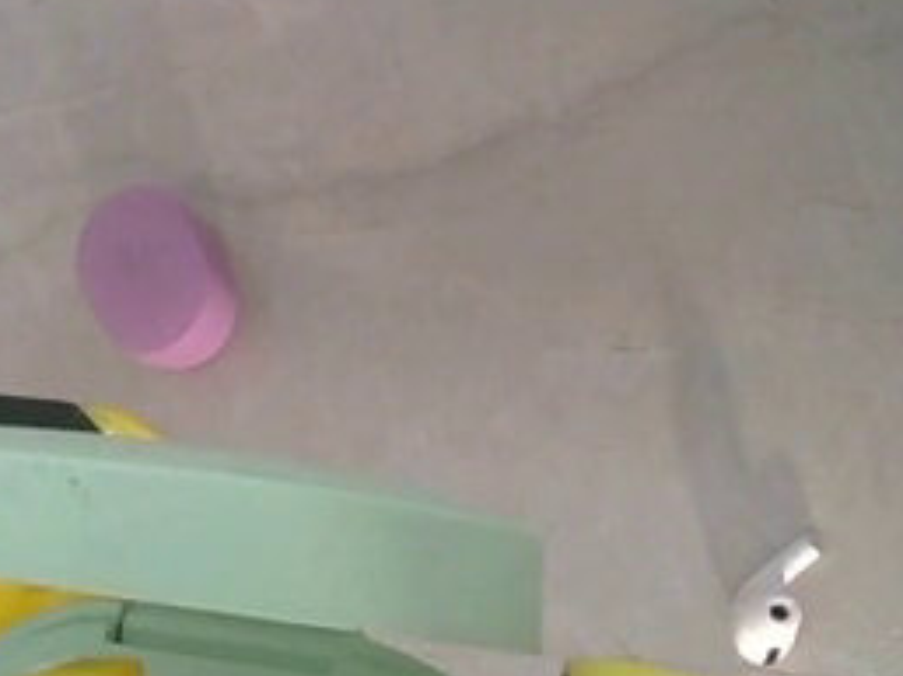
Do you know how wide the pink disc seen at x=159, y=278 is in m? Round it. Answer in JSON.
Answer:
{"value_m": 0.04}
